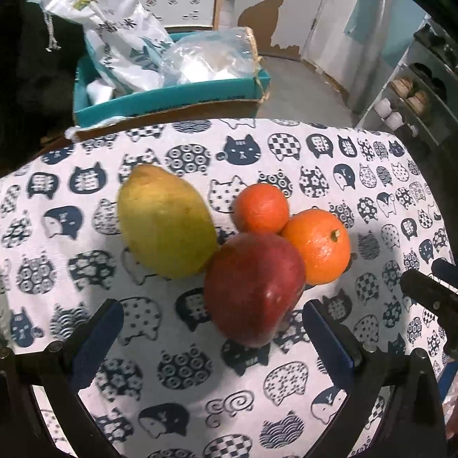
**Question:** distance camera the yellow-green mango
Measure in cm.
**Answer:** Somewhere near 12 cm.

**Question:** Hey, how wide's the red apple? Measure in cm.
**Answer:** Close to 6 cm.

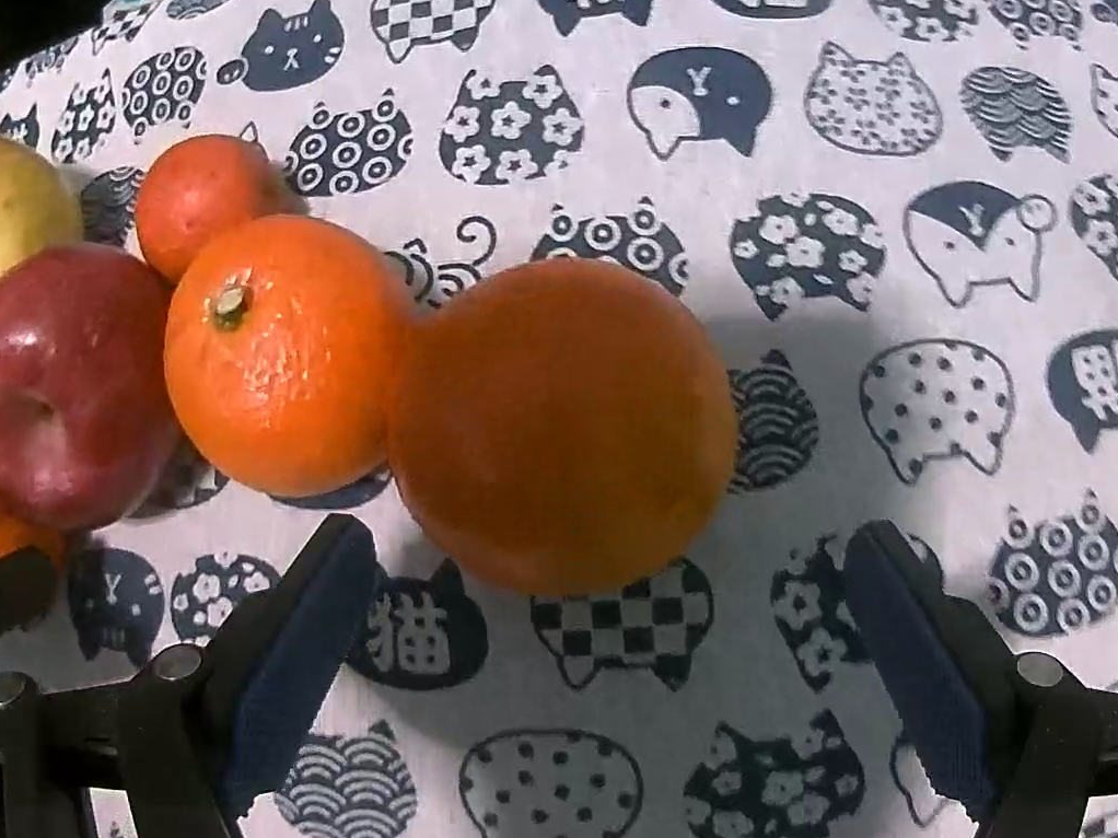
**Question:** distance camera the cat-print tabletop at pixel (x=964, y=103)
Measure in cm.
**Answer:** Somewhere near 17 cm.

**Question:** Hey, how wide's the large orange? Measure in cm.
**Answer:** Close to 6 cm.

